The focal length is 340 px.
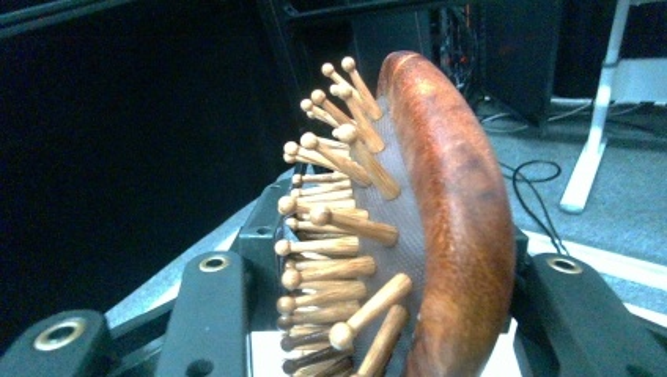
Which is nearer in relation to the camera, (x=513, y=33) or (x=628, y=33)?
(x=628, y=33)

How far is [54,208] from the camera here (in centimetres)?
87.8

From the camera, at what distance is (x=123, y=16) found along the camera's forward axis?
2.886ft

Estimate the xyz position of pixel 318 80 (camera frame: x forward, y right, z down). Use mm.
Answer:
(1358, -57, -426)

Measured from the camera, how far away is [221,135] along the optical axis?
1.177 m

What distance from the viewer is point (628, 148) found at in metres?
1.341

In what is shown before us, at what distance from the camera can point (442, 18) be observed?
1565 millimetres

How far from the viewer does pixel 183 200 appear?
1.126 m

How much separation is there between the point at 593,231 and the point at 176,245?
1.360 m

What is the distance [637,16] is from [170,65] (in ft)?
4.967

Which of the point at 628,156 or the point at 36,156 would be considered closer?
the point at 36,156

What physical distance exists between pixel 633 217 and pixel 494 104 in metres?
0.929

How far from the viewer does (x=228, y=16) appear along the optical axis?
1093 mm

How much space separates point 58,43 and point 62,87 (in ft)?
0.329

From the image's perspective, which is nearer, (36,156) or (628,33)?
(36,156)

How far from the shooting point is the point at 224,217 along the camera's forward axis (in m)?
1.261

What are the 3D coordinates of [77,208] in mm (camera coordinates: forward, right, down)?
(916, -688, 54)
